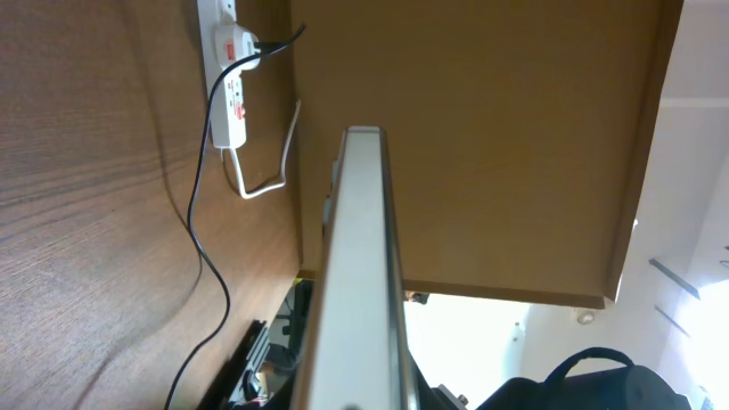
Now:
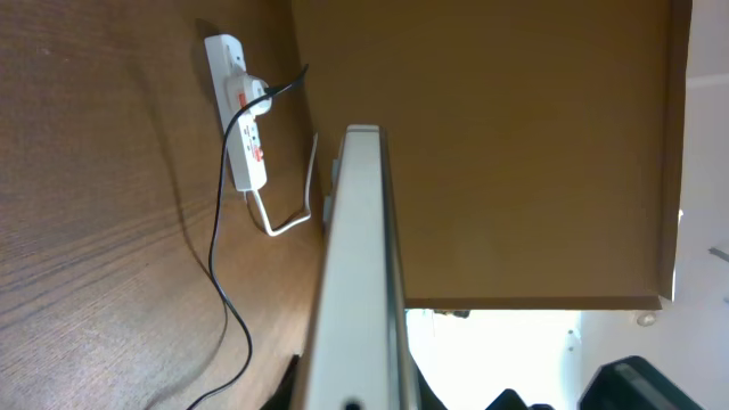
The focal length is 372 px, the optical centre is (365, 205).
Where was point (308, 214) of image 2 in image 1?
[282, 181]
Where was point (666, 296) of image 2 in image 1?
[610, 297]
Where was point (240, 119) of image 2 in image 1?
[227, 74]
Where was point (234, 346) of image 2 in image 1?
[196, 305]
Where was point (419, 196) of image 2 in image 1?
[396, 177]
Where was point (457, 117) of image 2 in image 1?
[444, 103]
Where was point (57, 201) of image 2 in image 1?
[18, 127]
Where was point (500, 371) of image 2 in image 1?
[450, 357]
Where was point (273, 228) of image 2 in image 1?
[247, 190]
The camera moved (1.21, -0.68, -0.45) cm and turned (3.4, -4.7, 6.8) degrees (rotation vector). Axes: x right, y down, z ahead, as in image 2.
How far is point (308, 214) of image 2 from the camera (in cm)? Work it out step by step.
Match in image 1: (282, 181)
Lens distortion: small
With the camera's turn undone = (282, 181) rotated by (-3.4, 4.7, -6.8) degrees = (313, 211)
Parallax in x = 313 - 308 = 5 px, too small to triangulate
Estimated depth ≈ 79.1 cm
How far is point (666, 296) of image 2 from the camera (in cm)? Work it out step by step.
Match in image 1: (610, 297)
Lens distortion: small
With the camera's turn undone = (610, 297) rotated by (-3.4, 4.7, -6.8) degrees = (672, 293)
Parallax in x = 672 - 666 = 6 px, too small to triangulate
Estimated depth ≈ 81.3 cm
